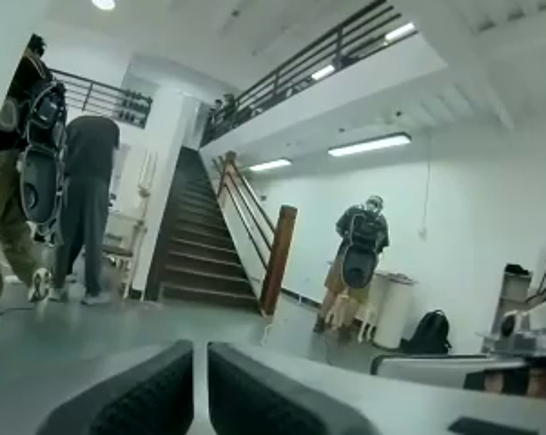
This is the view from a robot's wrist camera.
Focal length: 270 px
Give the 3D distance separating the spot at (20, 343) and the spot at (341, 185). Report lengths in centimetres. 426.2 cm
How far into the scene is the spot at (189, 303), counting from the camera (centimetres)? 261.8 cm
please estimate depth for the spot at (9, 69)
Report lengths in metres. 0.415 m
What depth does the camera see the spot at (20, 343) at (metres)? 0.917 m
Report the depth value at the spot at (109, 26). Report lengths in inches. 201.4 in
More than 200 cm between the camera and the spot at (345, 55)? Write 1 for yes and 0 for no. 1
